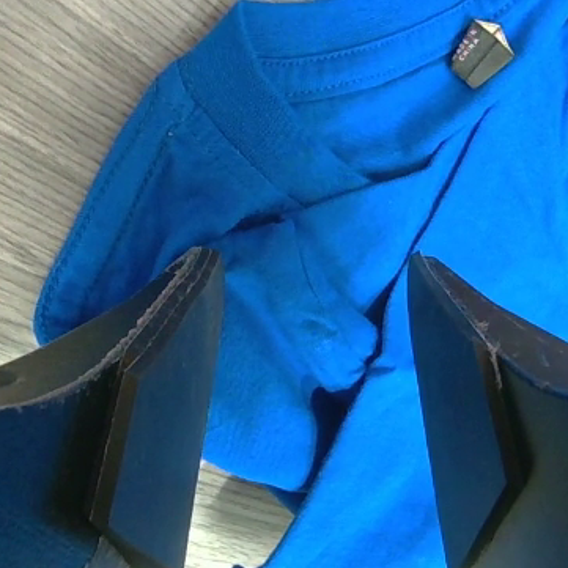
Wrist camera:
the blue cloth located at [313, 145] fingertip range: 3.1 cm
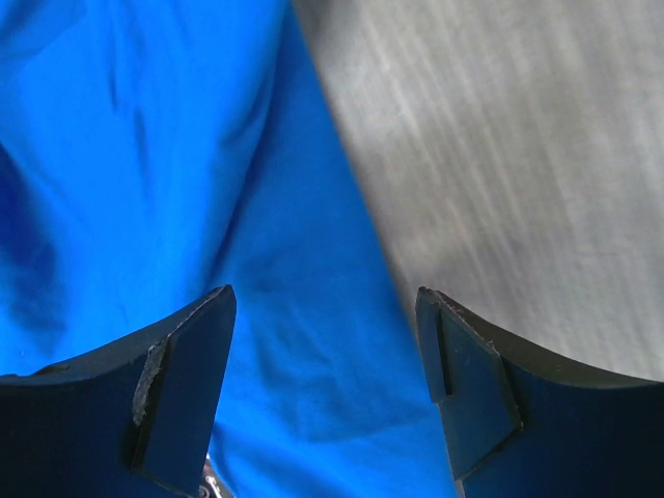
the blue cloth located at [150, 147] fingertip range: 8.6 cm
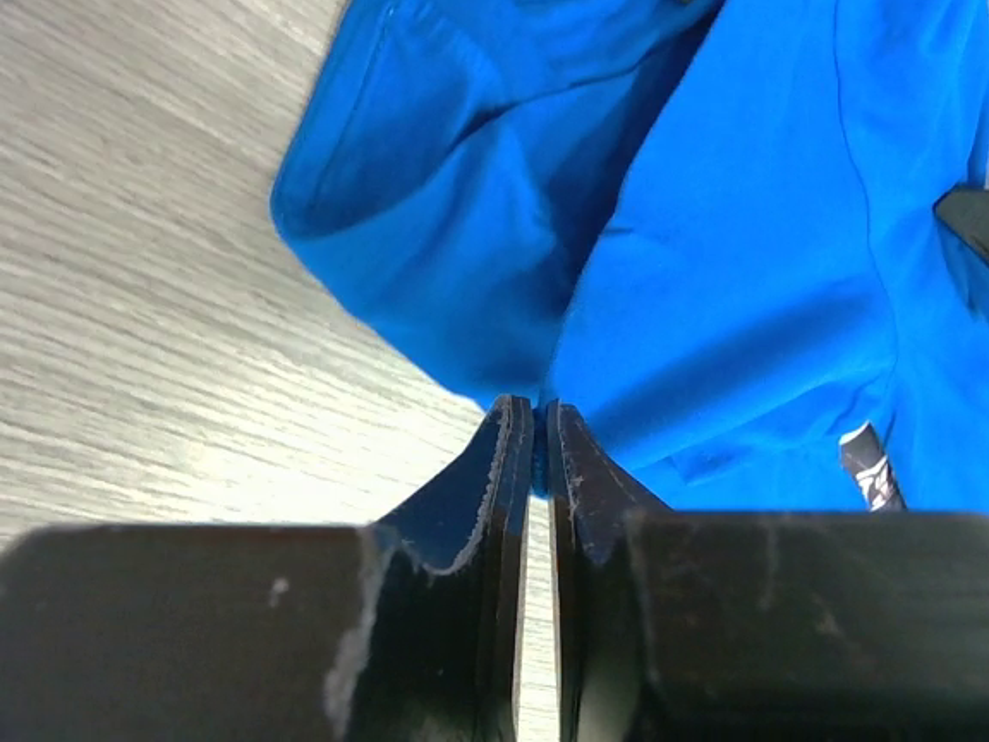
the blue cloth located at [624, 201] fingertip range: 7.8 cm
